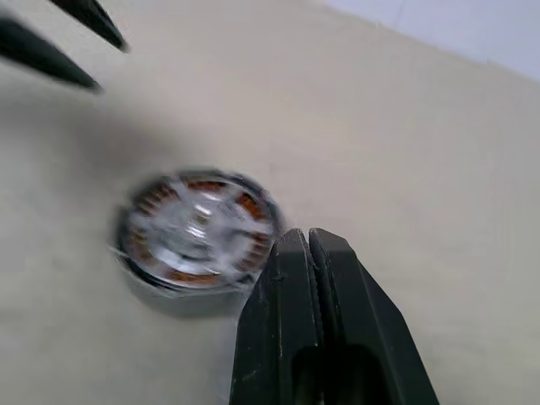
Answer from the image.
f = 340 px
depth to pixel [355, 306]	6.3cm
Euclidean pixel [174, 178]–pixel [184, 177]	0.5cm
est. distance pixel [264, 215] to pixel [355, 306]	12.9cm
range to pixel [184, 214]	18.4cm
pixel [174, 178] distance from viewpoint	19.5cm
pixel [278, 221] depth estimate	19.0cm
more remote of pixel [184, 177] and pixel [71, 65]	pixel [184, 177]
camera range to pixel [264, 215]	19.0cm
